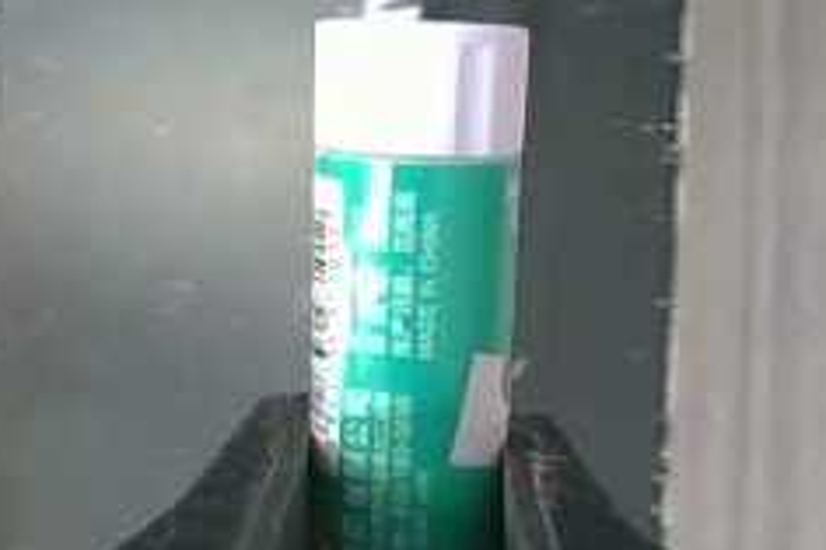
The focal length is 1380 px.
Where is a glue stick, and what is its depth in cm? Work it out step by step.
Location: (421, 103)
Opposite edges: (311, 404), (504, 409)
Span in the image = sqrt((504 - 311)**2 + (409 - 404)**2) = 193 px
Actual span ~ 1.8 cm
Depth = focal length * actual span / span in the image = 1380 * 1.8 / 193 = 12.9 cm
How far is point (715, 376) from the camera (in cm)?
40.2
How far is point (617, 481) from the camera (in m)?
0.414
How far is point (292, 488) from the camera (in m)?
0.120
